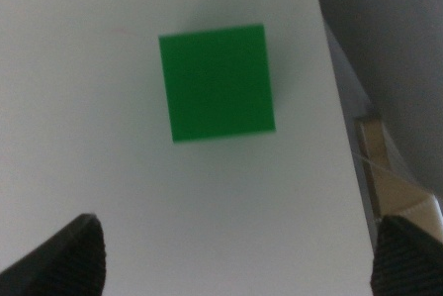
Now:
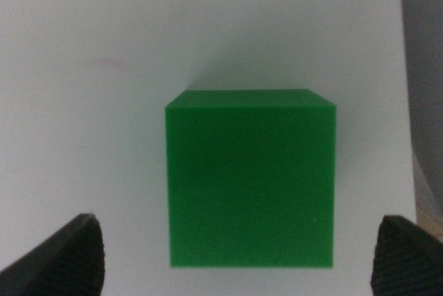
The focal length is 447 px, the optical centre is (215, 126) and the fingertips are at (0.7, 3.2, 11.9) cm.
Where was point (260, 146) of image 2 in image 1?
[222, 59]
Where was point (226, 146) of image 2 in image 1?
[201, 61]
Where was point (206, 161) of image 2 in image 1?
[189, 72]
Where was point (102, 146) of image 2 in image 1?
[120, 91]
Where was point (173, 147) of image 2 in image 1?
[169, 66]
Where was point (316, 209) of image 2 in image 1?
[261, 94]
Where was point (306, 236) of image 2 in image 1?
[256, 112]
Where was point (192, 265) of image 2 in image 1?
[188, 139]
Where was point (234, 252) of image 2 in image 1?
[213, 127]
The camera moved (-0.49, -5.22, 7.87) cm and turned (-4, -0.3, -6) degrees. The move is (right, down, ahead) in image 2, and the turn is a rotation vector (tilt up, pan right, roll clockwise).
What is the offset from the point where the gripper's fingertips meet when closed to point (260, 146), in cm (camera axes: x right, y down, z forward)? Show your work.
Same point in image 1: (222, 59)
Lens distortion: small
Corrected for the turn = (222, 59) rotated by (4, 0.3, 6) degrees = (233, 28)
Disparity in y = 28 - 146 = -118 px
Pixels from centre = 28 - 126 = -98 px
Depth = (focal length · move down - pixels from centre · move ahead) / disparity = (447 · (-5.22) - (-98) · 7.87) / (-118) = (-2333.34 - (-771.26)) / (-118) = -1562.08 / (-118) = 13.2 cm
Right of the camera = (x - centre x) · depth / focal length = (260 - 215) · 13.2 / 447 = 1.3 cm
Down from the camera = (y - centre y) · depth / focal length = (146 - 126) · 13.2 / 447 = 0.6 cm
Offset = (right, down, depth) - fingertips = (1.3, 0.6, 13.2) - (0.7, 3.2, 11.9) = (0.6, -2.6, 1.3) cm
Between the fingers? no
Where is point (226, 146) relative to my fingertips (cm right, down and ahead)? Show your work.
Same point in image 1: (201, 61)
Lens distortion: small
Corrected for the turn = (201, 61) rotated by (4, 0.3, 6) degrees = (212, 28)
Disparity in y = 28 - 146 = -118 px
Pixels from centre = 28 - 126 = -98 px
Depth = (focal length · move down - pixels from centre · move ahead) / disparity = (447 · (-5.22) - (-98) · 7.87) / (-118) = (-2333.34 - (-771.26)) / (-118) = -1562.08 / (-118) = 13.2 cm
Right of the camera = (x - centre x) · depth / focal length = (226 - 215) · 13.2 / 447 = 0.3 cm
Down from the camera = (y - centre y) · depth / focal length = (146 - 126) · 13.2 / 447 = 0.6 cm
Offset = (right, down, depth) - fingertips = (0.3, 0.6, 13.2) - (0.7, 3.2, 11.9) = (-0.4, -2.6, 1.3) cm
Between the fingers? no
